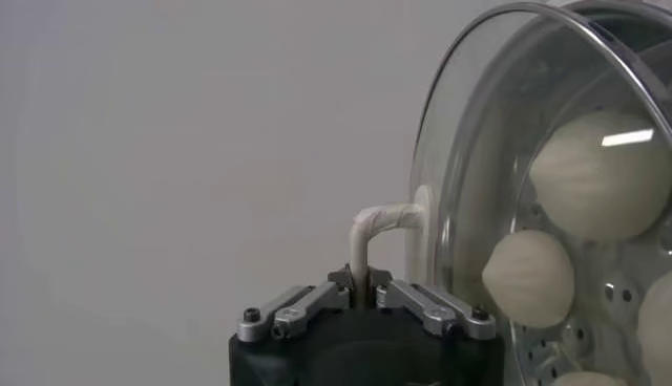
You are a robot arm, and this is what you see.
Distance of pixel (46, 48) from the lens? I'd estimate 50.9 centimeters.
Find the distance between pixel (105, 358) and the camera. I'd say 50.4 centimeters.
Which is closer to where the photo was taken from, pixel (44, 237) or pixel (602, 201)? Pixel (602, 201) sits closer.
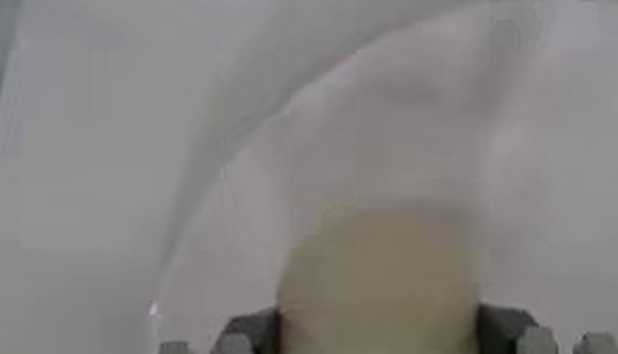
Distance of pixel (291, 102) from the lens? I'd estimate 25.2 centimeters.
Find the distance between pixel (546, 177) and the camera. I'd say 26.2 centimeters.
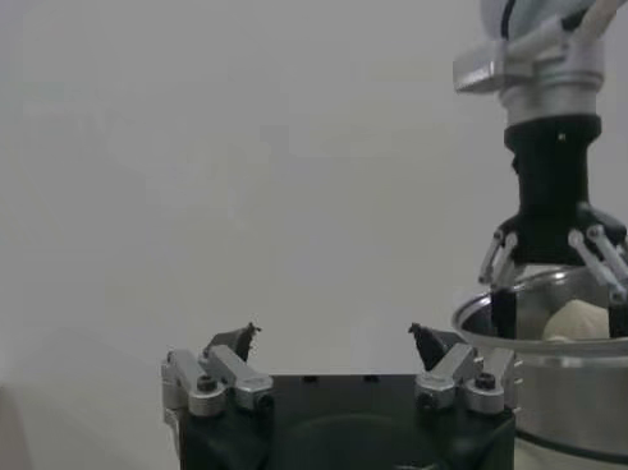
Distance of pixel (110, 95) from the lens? I'd estimate 65.3 centimeters.
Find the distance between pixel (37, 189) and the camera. I'd say 65.7 centimeters.
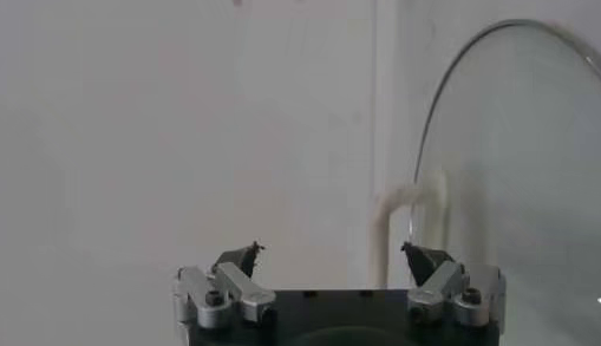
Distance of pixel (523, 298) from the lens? I'd estimate 21.1 centimeters.
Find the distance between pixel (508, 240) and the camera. I'd say 22.6 centimeters.
